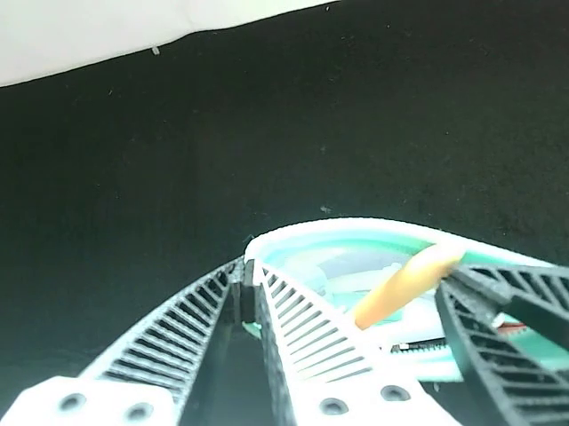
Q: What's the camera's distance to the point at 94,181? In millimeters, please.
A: Estimated at 351 mm.
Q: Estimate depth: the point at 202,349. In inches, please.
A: Estimated at 3.9 in.
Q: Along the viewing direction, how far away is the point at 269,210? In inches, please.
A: The depth is 12.7 in.
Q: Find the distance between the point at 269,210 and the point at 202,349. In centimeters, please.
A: roughly 22.6 cm
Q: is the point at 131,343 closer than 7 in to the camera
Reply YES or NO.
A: YES
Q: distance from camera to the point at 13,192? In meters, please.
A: About 0.361 m from the camera.
